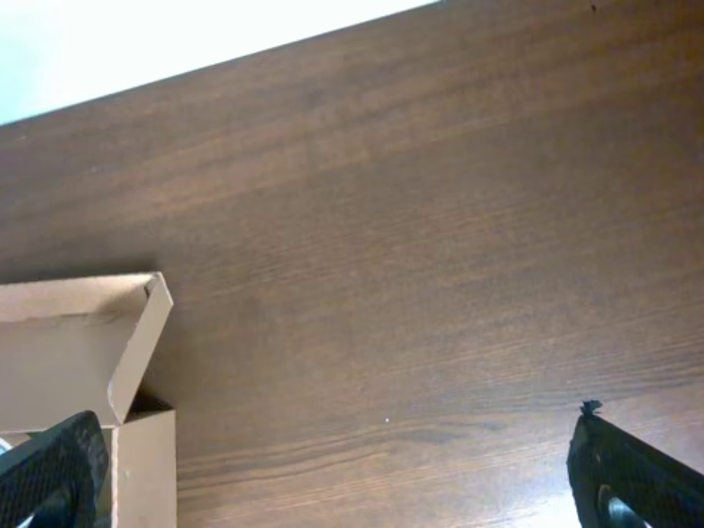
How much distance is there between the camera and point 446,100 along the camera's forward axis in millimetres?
478

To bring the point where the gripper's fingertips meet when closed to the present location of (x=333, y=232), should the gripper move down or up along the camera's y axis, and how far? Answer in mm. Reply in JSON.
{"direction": "up", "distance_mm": 65}

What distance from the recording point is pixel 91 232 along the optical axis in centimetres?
48.1

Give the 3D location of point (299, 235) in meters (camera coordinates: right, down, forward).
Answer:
(-0.051, -0.028, 0.465)

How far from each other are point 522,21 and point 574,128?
0.12 metres

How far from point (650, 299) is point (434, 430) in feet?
0.74

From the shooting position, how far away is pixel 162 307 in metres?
0.46

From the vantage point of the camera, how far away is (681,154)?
453mm

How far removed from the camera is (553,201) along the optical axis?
1.489ft

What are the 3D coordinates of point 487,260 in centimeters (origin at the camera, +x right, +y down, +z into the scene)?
(12.7, -0.4, 44.9)

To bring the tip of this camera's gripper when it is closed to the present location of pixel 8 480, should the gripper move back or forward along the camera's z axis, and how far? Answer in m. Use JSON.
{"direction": "back", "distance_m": 0.028}

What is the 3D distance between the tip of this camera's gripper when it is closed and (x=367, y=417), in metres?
0.35

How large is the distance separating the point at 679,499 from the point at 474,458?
38.6 cm

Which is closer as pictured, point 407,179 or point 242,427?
point 242,427

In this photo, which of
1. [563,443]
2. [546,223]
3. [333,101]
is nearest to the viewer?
[563,443]

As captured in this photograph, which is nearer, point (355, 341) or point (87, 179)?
point (355, 341)

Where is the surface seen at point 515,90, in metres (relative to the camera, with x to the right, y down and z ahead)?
(0.162, -0.173, 0.475)

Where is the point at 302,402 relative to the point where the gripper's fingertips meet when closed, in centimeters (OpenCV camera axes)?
(-4.3, 9.3, 34.4)

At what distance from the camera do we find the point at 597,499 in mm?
86

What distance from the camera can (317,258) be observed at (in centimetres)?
46.0

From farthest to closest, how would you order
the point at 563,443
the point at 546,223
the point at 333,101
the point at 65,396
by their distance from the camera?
the point at 333,101
the point at 546,223
the point at 563,443
the point at 65,396

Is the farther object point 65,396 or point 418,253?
point 418,253

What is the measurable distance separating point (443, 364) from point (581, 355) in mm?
122

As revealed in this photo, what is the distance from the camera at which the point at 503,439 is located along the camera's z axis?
0.42m

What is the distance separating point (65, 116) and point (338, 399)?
41.9cm

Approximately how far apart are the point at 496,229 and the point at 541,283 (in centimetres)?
6.5

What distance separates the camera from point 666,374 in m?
0.42
